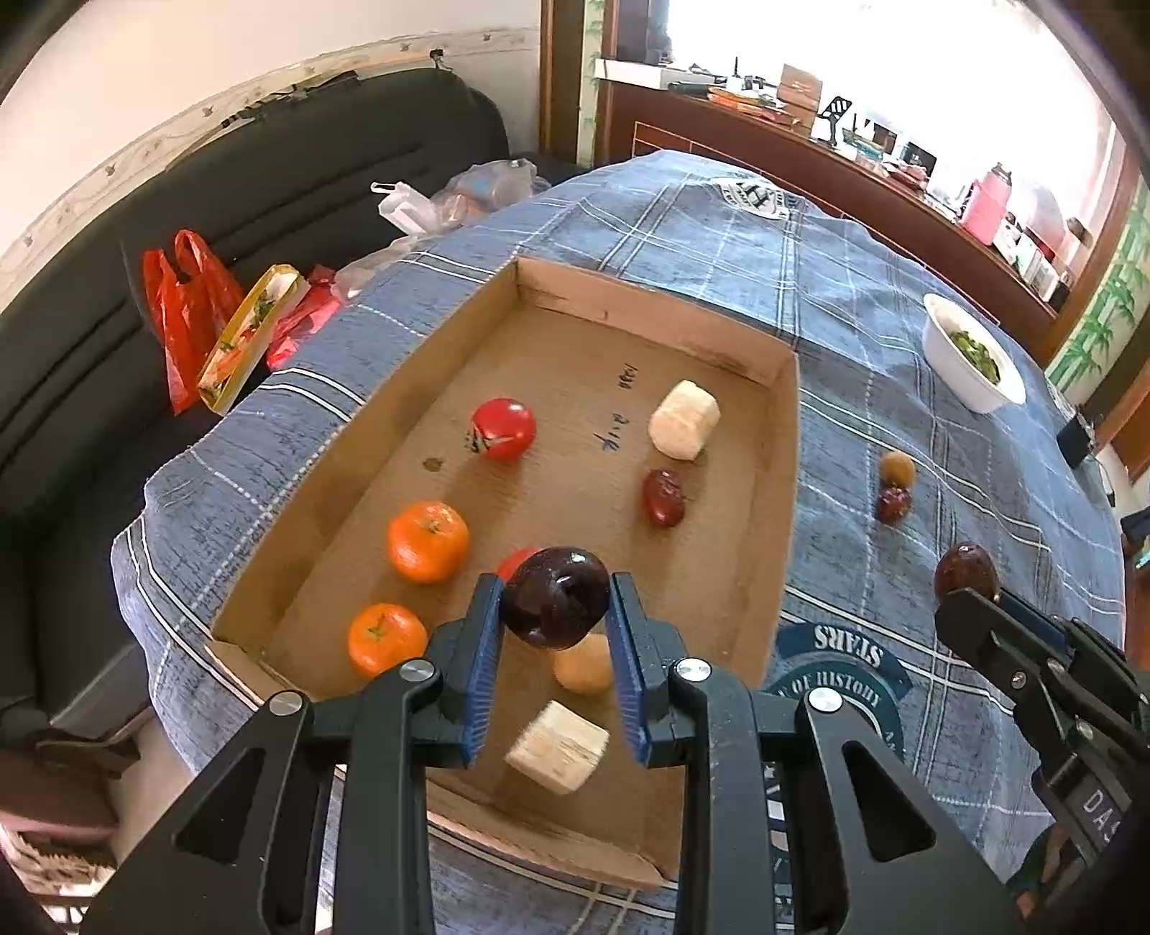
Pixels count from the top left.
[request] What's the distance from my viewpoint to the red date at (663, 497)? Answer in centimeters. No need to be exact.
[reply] 21 centimeters
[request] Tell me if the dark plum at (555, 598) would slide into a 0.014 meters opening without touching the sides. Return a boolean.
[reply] false
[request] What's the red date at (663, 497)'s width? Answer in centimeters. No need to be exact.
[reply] 2 centimeters
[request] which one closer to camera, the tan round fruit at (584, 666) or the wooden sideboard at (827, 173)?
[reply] the tan round fruit
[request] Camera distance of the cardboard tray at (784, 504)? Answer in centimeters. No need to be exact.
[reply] 20 centimeters
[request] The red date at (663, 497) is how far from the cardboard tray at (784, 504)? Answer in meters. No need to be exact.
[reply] 0.06 meters
